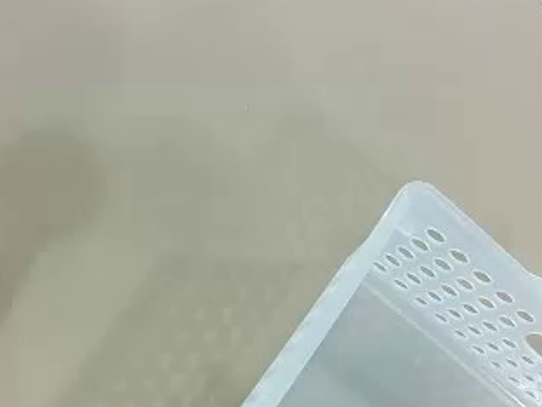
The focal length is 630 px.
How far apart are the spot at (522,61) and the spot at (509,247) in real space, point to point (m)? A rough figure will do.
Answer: I get 0.11 m.
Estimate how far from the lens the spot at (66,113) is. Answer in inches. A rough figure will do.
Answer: About 11 in.
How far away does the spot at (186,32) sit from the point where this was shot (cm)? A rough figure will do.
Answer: The camera is 29 cm from the spot at (186,32).
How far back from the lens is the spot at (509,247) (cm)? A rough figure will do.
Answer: Maybe 30 cm.
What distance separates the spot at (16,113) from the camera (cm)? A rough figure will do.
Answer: It's 26 cm away.
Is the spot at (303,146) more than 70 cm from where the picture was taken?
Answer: No.
